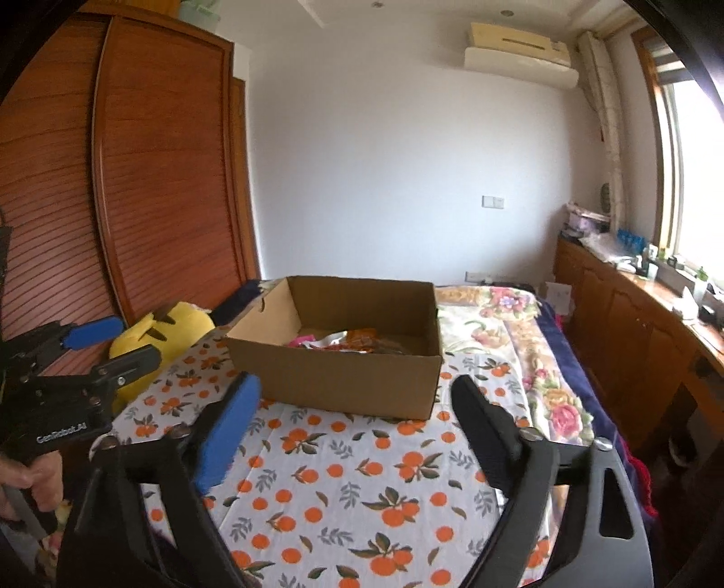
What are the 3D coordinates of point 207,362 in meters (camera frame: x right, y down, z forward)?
(-0.298, 0.128, 0.500)

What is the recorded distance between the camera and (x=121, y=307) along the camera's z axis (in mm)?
651

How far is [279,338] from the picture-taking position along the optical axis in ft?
1.694

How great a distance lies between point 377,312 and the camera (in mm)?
559

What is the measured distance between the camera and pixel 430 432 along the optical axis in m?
0.351

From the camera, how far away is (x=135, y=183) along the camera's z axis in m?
0.641

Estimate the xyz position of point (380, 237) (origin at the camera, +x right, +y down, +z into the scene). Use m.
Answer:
(0.202, -0.482, 2.103)

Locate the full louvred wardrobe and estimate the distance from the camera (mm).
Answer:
(150, 181), 702 mm

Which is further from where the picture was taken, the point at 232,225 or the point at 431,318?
the point at 232,225

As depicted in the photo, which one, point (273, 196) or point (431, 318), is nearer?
point (431, 318)

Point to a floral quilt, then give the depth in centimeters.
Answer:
[512, 326], 103.8 centimeters

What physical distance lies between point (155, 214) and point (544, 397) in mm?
1403

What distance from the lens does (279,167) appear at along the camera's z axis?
6.644 ft

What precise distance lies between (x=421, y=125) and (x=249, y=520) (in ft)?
7.082

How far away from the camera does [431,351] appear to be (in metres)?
0.417

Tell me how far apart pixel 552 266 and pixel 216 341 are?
2314mm

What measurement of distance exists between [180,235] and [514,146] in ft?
6.957

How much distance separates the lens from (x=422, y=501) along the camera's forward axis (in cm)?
25.5
